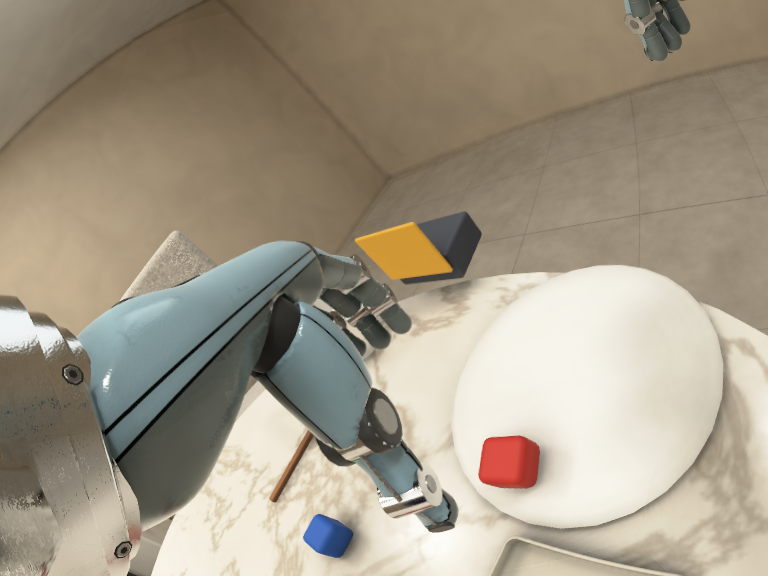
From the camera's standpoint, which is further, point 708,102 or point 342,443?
point 708,102

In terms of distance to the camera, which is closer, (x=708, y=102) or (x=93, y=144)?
(x=708, y=102)

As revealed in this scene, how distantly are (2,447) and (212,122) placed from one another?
319.5cm

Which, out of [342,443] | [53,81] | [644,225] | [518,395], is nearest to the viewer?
[342,443]

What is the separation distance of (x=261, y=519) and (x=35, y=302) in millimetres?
2457

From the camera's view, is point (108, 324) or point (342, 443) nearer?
point (108, 324)

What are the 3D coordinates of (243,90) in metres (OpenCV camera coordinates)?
(-1.226, -1.724, 2.758)

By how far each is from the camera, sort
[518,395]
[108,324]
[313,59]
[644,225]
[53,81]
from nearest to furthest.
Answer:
[108,324] → [518,395] → [644,225] → [53,81] → [313,59]

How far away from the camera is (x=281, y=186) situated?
9.765 feet

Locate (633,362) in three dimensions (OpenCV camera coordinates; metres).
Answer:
(0.212, 0.063, 0.261)

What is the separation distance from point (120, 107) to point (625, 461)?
323.2 centimetres

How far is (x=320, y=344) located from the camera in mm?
106

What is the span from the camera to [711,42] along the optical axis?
1252mm

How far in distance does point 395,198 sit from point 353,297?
314.9cm

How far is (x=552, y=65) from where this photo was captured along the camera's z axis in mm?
2034

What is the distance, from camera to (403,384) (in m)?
0.47

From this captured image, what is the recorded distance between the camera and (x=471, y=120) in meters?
2.75

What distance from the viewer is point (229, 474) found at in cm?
59.6

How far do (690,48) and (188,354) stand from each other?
2.77m

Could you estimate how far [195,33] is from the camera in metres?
2.44

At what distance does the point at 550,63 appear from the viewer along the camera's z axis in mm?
2029

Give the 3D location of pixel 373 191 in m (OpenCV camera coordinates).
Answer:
(-0.105, -0.967, 3.629)

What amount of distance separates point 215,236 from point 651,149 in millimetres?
2888
